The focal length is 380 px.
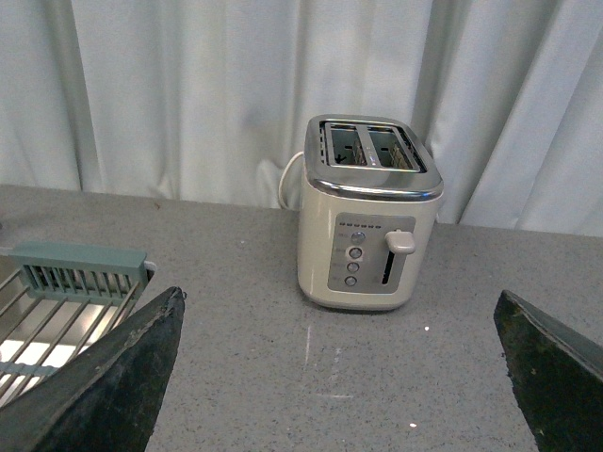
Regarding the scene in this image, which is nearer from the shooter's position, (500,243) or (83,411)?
(83,411)

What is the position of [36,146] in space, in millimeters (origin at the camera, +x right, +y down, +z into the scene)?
(-454, -146, 639)

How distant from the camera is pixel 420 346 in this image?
1.447 ft

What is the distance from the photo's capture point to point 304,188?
16.46 inches

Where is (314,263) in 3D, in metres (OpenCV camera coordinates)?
(0.015, 0.037, 0.438)

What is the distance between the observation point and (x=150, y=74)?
0.574m

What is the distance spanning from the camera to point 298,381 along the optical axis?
0.392m

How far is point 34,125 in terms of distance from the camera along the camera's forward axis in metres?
0.615

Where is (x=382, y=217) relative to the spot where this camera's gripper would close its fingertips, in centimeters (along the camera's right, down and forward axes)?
(7.4, -3.2, 28.9)

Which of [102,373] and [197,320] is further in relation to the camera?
[197,320]

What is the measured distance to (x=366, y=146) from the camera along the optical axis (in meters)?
0.471

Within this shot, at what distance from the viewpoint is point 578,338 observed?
0.253 ft

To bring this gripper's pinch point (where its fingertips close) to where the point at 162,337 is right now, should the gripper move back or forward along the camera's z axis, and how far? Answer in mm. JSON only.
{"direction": "back", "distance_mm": 17}

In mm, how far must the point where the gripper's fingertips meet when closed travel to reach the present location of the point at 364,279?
341

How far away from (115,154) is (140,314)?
25.37 inches

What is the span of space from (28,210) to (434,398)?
68.8 cm

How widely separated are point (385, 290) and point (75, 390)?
1.340ft

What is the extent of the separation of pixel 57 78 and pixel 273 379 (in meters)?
0.566

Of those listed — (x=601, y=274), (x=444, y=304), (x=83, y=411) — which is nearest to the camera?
(x=83, y=411)

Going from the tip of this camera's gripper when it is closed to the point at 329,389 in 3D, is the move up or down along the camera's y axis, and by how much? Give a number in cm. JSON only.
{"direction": "down", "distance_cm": 14.5}

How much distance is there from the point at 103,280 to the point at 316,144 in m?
0.350

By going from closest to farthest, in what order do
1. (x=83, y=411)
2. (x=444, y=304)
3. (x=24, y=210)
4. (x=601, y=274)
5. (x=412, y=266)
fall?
(x=83, y=411), (x=412, y=266), (x=444, y=304), (x=601, y=274), (x=24, y=210)

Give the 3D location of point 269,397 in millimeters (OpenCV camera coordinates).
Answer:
(-31, 167, 375)

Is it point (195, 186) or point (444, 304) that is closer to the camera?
point (444, 304)

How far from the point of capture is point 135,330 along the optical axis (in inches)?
3.05

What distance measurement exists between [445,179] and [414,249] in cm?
28.3

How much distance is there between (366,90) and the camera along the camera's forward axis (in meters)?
0.560
